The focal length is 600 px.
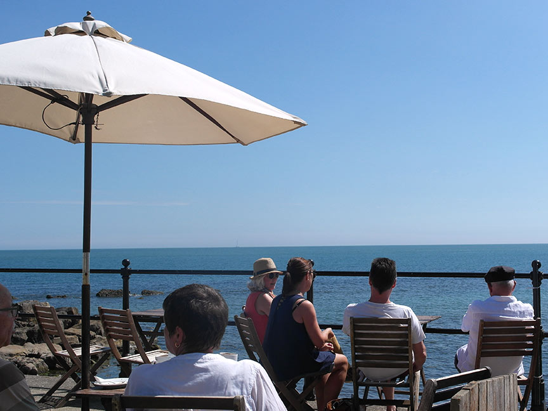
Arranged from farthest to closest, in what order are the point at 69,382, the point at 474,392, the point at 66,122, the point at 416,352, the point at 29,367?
the point at 29,367 → the point at 69,382 → the point at 66,122 → the point at 416,352 → the point at 474,392

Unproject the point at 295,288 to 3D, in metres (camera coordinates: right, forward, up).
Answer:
(0.15, 4.14, -0.57)

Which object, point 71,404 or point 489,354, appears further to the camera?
point 71,404

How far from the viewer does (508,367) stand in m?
4.27

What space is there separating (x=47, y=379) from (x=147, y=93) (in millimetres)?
4325

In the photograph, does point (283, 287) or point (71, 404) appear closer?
point (283, 287)

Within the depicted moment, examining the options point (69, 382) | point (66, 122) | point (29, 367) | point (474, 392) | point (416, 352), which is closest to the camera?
point (474, 392)

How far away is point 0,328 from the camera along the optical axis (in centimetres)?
221

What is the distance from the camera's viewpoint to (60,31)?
3.40 m

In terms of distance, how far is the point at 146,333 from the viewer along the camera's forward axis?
643 cm

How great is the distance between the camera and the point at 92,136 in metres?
4.86

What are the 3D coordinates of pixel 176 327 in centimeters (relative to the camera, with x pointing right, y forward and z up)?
(-34, 213, -43)

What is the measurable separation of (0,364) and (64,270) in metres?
4.76

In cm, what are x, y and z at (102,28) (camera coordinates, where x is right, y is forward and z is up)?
(-97, 343, 100)

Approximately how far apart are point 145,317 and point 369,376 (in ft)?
8.88

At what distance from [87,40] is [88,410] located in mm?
2147

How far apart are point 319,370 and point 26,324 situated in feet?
63.7

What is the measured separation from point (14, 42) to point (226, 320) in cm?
202

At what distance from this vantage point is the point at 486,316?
427 centimetres

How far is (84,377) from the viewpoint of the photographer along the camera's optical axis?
3705mm

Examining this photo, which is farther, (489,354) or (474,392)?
(489,354)

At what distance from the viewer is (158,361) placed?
97.9 inches

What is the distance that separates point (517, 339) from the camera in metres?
4.14
